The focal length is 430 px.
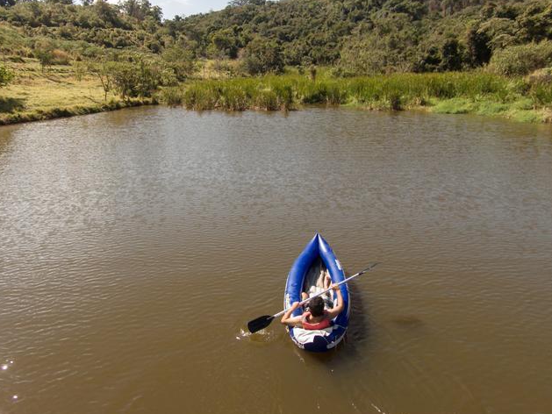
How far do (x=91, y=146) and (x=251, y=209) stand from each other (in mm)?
11026

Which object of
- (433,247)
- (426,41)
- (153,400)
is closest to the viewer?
(153,400)

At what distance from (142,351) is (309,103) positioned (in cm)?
2864

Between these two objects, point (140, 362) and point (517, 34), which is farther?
point (517, 34)

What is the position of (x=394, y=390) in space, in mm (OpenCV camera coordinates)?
(1452, 2233, 5318)

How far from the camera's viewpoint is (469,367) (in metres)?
5.66

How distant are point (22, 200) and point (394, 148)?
13129mm

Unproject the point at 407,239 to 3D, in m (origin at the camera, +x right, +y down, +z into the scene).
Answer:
(2.80, 0.68, 9.08)

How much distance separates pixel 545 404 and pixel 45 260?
844 cm

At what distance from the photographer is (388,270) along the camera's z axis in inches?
313

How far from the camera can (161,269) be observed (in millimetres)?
8154

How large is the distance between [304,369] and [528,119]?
22.3 meters

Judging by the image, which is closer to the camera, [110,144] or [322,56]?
[110,144]

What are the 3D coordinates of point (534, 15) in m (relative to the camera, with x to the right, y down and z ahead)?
(21.77, -16.19, 34.88)

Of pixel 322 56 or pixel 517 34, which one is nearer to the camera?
pixel 517 34

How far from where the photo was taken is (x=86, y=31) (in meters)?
65.6

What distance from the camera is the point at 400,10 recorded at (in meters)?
75.1

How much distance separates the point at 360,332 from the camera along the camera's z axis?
20.8 ft

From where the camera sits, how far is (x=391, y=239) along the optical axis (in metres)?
9.11

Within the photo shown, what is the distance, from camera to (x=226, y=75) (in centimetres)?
5015

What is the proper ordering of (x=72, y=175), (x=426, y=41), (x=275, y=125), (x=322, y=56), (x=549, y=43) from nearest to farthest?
1. (x=72, y=175)
2. (x=275, y=125)
3. (x=549, y=43)
4. (x=426, y=41)
5. (x=322, y=56)

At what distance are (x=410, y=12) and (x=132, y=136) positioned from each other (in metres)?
67.9

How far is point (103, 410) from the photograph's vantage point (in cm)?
514
